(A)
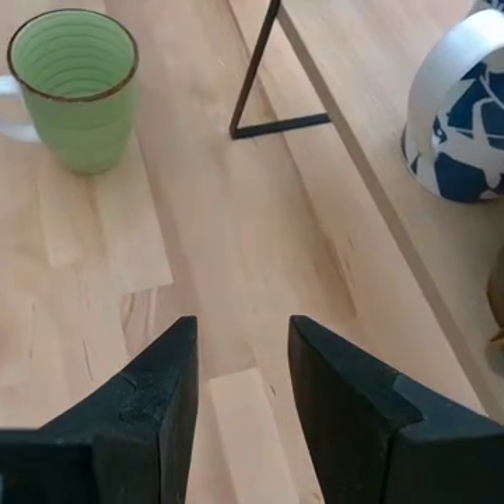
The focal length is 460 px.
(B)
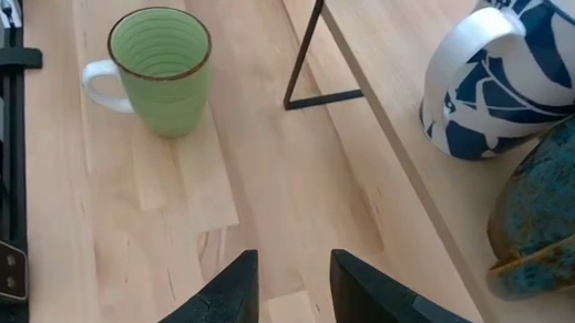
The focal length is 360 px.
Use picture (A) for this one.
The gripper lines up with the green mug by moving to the left.
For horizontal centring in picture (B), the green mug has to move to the right.
